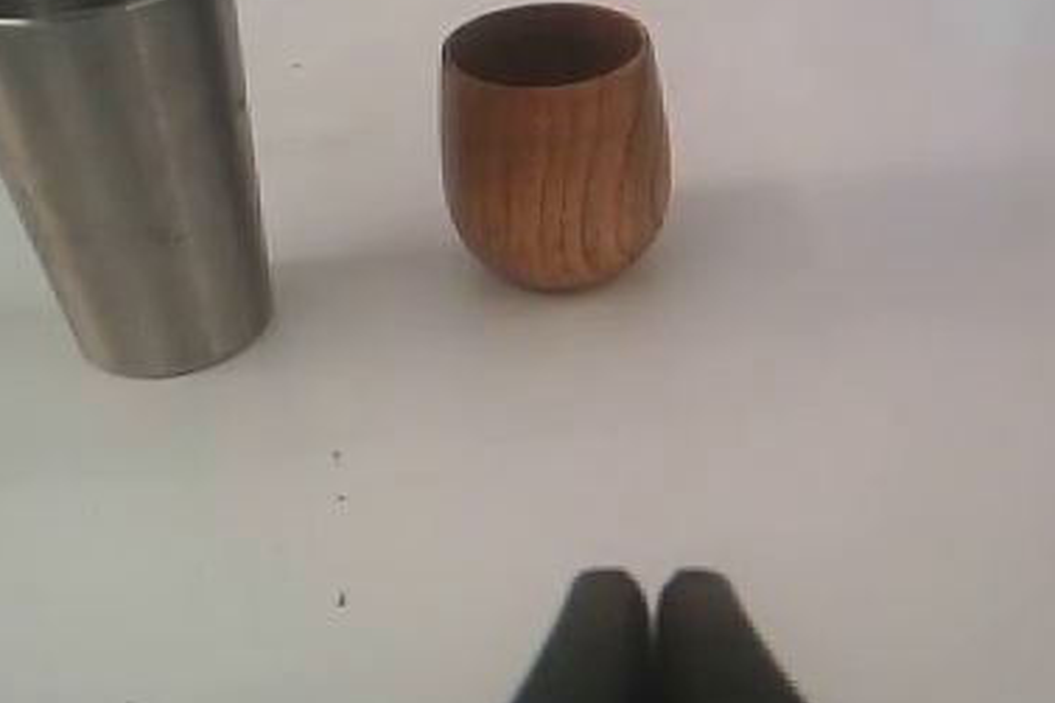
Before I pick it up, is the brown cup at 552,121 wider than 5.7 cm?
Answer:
Yes.
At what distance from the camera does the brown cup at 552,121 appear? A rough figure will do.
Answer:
About 43 cm.
